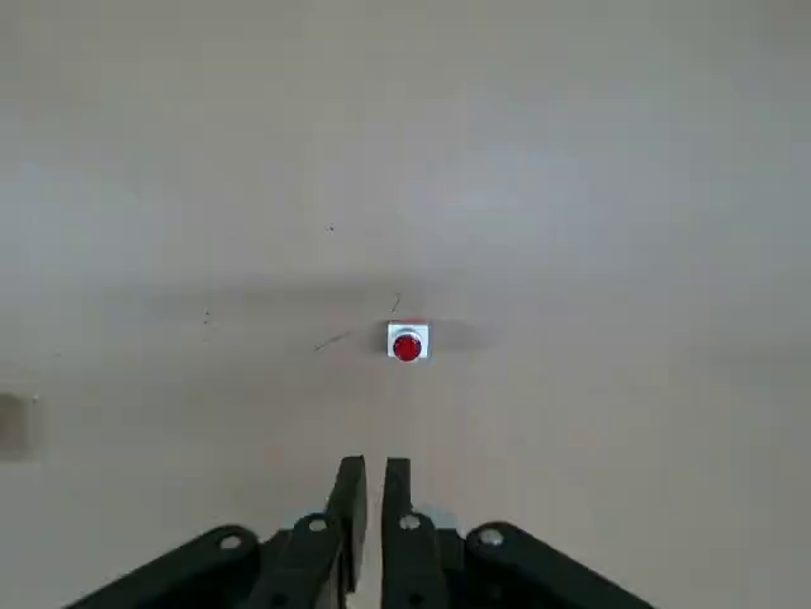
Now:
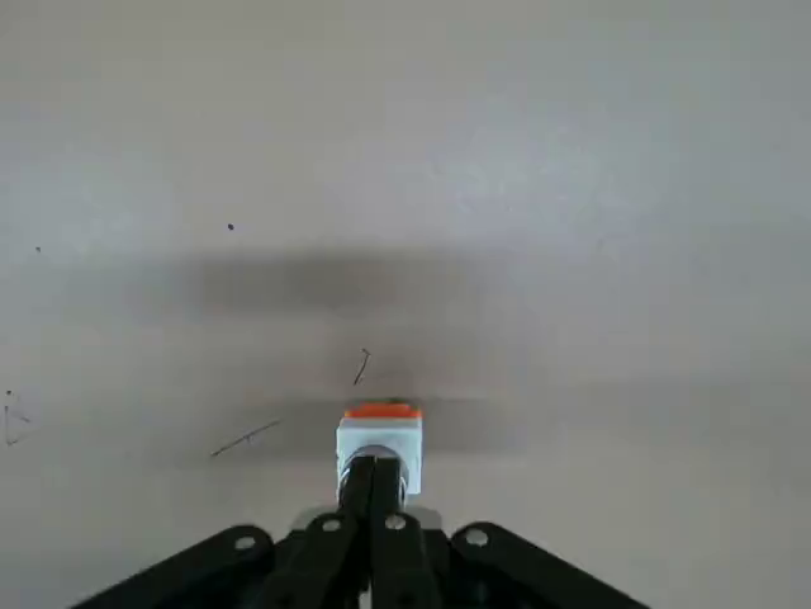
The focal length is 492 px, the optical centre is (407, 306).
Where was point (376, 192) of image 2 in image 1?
[406, 213]
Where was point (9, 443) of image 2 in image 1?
[206, 342]
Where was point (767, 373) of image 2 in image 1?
[602, 309]
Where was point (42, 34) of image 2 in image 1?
[241, 132]
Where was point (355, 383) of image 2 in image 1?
[392, 311]
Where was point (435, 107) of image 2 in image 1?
[436, 172]
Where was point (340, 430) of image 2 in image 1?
[390, 325]
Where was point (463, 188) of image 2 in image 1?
[449, 212]
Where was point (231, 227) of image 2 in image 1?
[331, 229]
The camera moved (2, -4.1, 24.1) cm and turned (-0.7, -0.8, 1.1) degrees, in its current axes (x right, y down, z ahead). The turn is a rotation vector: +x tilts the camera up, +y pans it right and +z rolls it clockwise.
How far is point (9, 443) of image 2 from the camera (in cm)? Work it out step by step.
Match in image 1: (206, 342)
Lens distortion: small
Without the rotation = (206, 342) rotated by (0.7, 0.8, -1.1) degrees = (215, 340)
Disparity in x = 215 - 9 = 206 px
Pixels from centre = 215 - 407 = -192 px
Depth = (focal length · move right - pixels from centre · move ahead) / disparity = (492 · 2 - (-192) · 24.1) / 206 = (984 - (-4627.2)) / 206 = 5611.2 / 206 = 27.2 cm
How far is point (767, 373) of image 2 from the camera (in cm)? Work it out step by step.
Match in image 1: (602, 309)
Lens distortion: small
Without the rotation = (602, 309) rotated by (0.7, 0.8, -1.1) degrees = (610, 299)
Disparity in x = 610 - 767 = -157 px
Pixels from centre = 610 - 407 = 203 px
Depth = (focal length · move right - pixels from centre · move ahead) / disparity = (492 · 2 - 203 · 24.1) / (-157) = (984 - 4892.3) / (-157) = -3908.3 / (-157) = 24.9 cm
